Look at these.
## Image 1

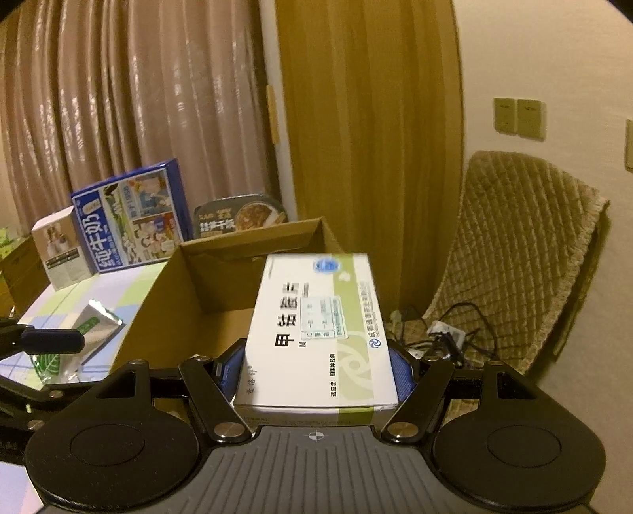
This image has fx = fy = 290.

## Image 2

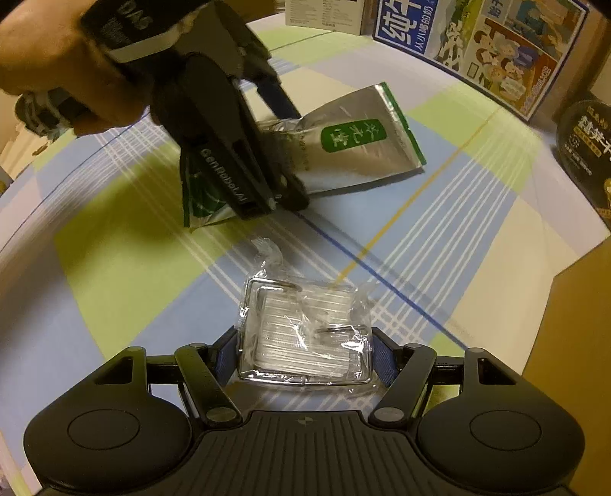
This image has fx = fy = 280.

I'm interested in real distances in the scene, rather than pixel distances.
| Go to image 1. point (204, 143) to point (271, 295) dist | 1437 millimetres |
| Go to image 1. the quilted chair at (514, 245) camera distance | 541 millimetres |
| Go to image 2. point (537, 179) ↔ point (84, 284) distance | 454 millimetres |
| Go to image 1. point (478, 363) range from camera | 639 millimetres |
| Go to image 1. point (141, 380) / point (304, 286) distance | 100 millimetres |
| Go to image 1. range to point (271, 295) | 153 millimetres |
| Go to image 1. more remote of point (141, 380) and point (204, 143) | Point (204, 143) |
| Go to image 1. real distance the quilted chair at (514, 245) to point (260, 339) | 623 millimetres |
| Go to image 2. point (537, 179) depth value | 234 millimetres |
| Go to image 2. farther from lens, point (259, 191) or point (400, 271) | Point (400, 271) |
